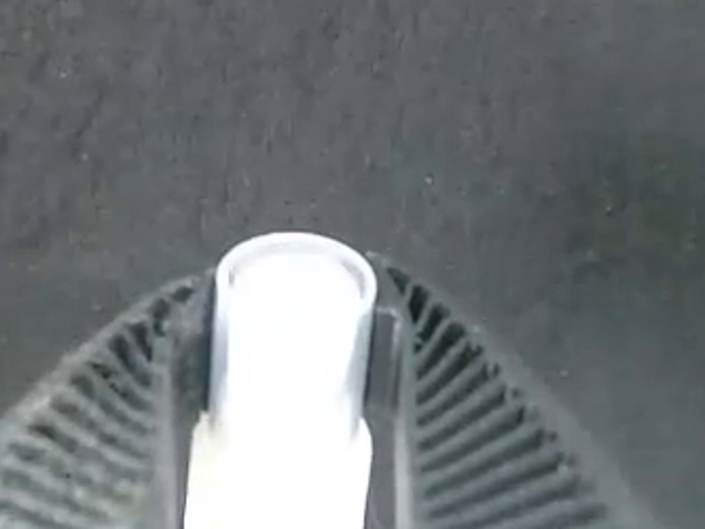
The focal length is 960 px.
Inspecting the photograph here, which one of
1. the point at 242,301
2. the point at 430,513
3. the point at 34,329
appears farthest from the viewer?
the point at 34,329

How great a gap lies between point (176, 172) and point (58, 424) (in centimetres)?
13.3

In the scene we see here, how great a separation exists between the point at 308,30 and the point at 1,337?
0.10m

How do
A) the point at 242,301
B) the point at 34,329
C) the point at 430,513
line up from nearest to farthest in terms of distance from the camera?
the point at 430,513 → the point at 242,301 → the point at 34,329

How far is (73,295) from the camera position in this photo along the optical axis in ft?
0.75

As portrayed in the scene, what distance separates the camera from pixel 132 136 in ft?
0.75

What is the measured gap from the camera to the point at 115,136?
229mm

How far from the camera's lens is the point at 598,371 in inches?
8.98

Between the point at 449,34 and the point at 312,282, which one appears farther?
the point at 449,34

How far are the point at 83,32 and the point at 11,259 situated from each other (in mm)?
57

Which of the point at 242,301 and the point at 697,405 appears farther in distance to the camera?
the point at 697,405

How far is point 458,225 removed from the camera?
0.23m

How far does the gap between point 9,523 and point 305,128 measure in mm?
152

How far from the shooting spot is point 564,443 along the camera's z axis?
0.10m

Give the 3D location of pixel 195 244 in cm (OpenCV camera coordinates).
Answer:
(-3.7, -0.5, 22.8)

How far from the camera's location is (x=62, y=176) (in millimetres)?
228

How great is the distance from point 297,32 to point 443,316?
127 mm

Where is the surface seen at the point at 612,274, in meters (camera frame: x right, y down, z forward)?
(0.062, 0.002, 0.229)

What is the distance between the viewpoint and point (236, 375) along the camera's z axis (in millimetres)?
121

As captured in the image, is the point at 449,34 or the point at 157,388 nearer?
the point at 157,388

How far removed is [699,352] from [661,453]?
0.99 inches

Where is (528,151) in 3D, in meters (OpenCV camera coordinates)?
(0.042, -0.027, 0.230)

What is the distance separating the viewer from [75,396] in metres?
0.11
